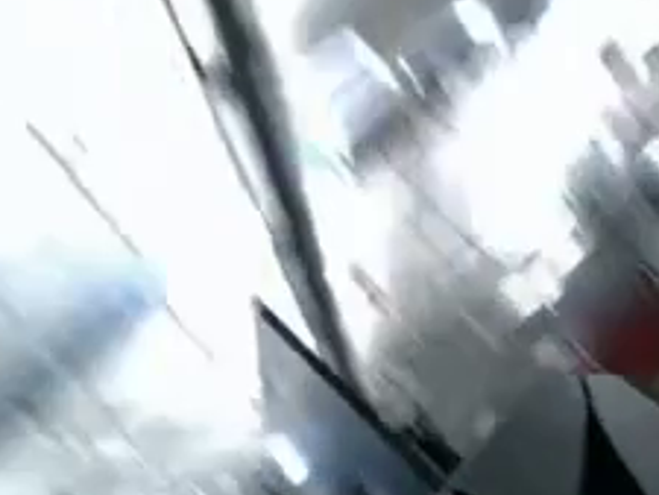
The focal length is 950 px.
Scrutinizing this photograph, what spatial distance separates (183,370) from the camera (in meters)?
4.389

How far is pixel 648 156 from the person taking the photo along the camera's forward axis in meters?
4.401

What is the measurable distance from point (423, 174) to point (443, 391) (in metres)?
1.131

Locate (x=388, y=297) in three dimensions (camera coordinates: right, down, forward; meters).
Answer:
(0.294, 0.238, 4.576)

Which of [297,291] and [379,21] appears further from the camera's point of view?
[297,291]

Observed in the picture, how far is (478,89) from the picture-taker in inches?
159.21

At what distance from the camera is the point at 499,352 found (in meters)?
4.649

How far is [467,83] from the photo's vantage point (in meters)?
3.994

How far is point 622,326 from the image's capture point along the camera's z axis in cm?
455.5

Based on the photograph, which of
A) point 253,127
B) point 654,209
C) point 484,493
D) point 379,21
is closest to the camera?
point 484,493

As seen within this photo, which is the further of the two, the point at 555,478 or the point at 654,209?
the point at 654,209

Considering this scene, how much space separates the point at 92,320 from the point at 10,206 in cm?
78.2

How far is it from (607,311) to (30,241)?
8.675 ft

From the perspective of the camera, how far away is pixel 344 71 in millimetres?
3665

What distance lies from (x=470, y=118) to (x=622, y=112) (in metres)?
0.806

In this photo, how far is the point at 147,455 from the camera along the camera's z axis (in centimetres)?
433.3

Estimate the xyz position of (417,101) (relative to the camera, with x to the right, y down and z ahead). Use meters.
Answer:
(0.376, -0.609, 3.959)

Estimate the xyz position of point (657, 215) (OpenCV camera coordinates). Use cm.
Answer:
(159.7, -15.8, 444.2)

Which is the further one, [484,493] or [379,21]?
[379,21]

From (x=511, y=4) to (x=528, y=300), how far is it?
1504 millimetres

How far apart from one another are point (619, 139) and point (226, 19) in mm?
2314

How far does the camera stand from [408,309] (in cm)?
460.8

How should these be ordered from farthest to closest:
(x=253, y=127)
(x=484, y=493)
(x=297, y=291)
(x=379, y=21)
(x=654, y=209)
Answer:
(x=654, y=209)
(x=297, y=291)
(x=379, y=21)
(x=253, y=127)
(x=484, y=493)
